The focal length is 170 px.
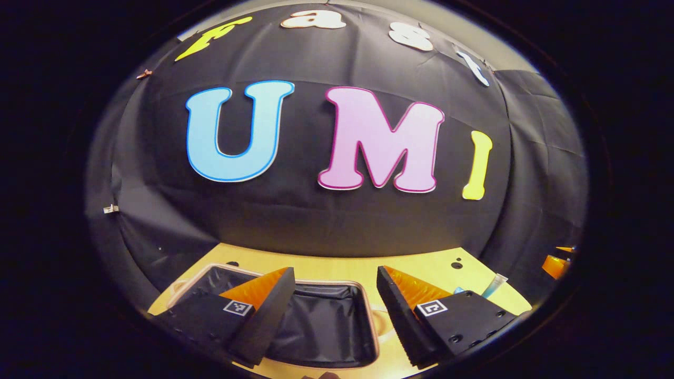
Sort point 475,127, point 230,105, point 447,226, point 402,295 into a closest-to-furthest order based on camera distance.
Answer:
point 402,295 < point 230,105 < point 475,127 < point 447,226

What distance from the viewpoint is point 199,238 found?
52.5 cm

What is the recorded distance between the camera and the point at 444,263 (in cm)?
56.8

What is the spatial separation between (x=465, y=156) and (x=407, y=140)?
0.255 meters

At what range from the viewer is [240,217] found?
18.76 inches

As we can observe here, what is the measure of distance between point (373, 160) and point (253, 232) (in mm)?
473

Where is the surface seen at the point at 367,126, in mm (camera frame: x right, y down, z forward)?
(70, -193, 404)

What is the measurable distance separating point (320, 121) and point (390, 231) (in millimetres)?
445

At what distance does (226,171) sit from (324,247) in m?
0.424

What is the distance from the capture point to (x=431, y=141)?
0.434 meters

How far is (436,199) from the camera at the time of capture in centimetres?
51.3

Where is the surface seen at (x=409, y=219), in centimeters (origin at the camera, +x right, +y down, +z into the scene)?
(23.1, 10.2, 53.5)

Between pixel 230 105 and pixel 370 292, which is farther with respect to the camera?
pixel 370 292

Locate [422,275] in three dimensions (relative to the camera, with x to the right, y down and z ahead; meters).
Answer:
(0.309, 0.350, 0.518)

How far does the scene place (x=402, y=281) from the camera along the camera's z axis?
0.102m

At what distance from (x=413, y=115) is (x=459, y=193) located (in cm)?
36.3

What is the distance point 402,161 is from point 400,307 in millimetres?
438

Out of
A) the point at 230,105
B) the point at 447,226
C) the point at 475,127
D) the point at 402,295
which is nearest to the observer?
the point at 402,295

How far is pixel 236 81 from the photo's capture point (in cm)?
31.0

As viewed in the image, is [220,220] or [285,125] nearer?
[285,125]

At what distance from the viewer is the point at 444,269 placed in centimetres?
52.8

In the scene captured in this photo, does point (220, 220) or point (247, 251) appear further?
point (247, 251)

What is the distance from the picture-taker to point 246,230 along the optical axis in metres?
0.515
